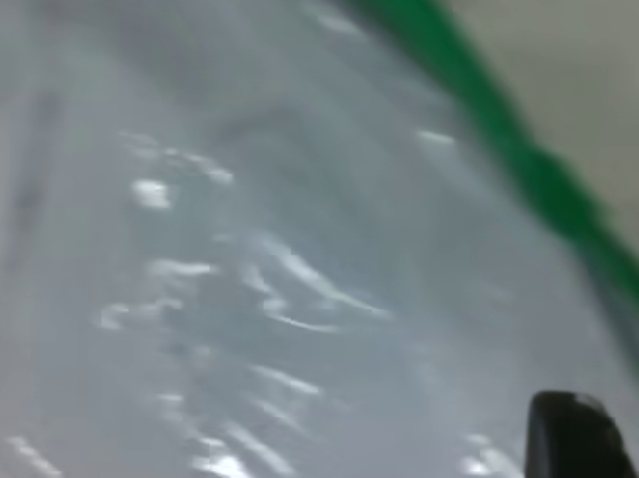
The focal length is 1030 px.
distance camera pixel x=600, y=154
(Unit: centimeters) Round it. Digits only.
=> 23
Find the distance between pixel x=551, y=26 and pixel x=600, y=154. (Unit: centimeters) Round it. Digits only.
=> 4
how far away is pixel x=489, y=38 from the camera in this shot
(Unit: centimeters) Round it. Digits only.
=> 26
